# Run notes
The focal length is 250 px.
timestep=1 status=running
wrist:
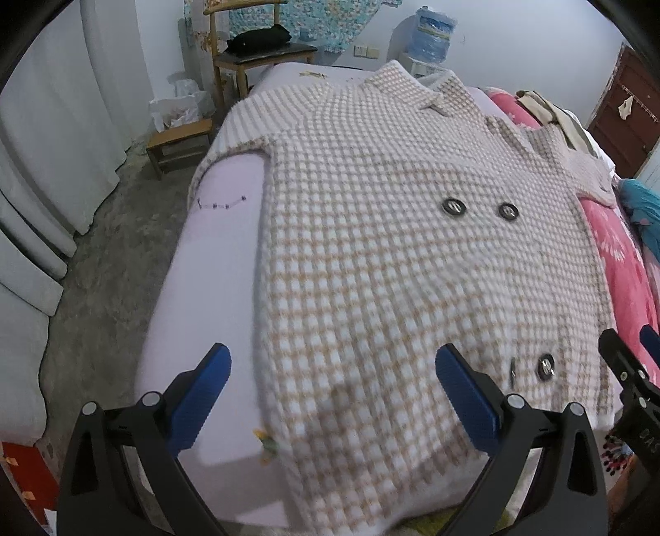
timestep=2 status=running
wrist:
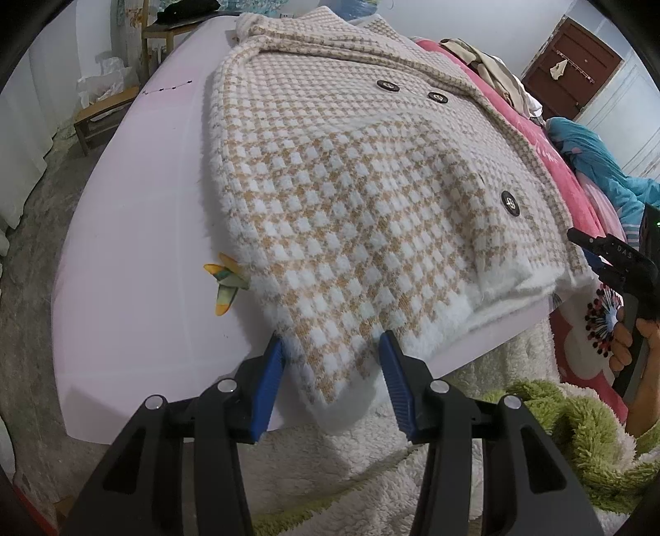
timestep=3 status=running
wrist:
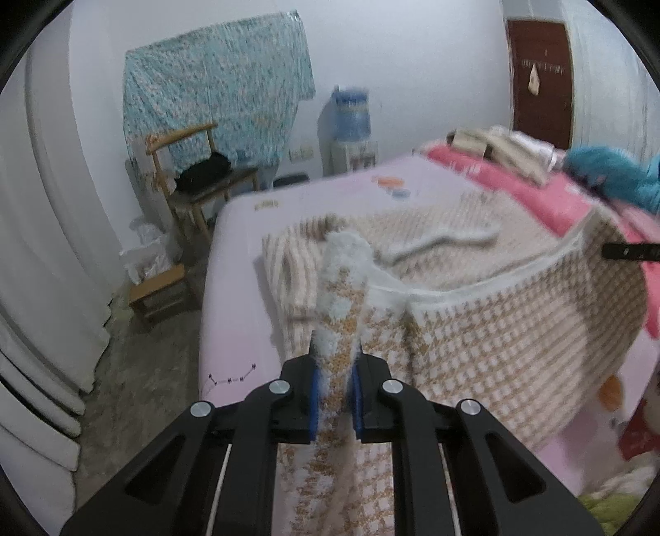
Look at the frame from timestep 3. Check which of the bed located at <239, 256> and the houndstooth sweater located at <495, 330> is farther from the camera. The bed
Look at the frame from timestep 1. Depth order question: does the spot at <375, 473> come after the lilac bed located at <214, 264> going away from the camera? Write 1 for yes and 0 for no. 0
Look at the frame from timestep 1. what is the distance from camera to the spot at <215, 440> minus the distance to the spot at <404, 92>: -198 mm
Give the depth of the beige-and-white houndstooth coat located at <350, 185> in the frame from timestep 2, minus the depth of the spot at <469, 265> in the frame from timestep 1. -54 mm
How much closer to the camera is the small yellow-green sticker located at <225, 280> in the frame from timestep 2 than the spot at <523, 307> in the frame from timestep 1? 61 mm
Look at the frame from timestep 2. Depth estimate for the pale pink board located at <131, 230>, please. 106 mm
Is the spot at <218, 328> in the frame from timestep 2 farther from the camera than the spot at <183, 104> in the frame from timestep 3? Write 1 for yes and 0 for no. 0
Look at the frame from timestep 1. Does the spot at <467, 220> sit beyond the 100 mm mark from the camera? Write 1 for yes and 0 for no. 1
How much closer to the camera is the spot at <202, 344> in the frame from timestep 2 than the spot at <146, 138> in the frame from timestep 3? 950 mm
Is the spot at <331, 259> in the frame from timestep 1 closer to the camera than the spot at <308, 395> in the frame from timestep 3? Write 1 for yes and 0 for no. 0
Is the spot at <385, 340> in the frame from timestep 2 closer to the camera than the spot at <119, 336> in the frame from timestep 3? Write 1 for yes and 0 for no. 1
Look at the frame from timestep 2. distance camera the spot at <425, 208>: 156 mm
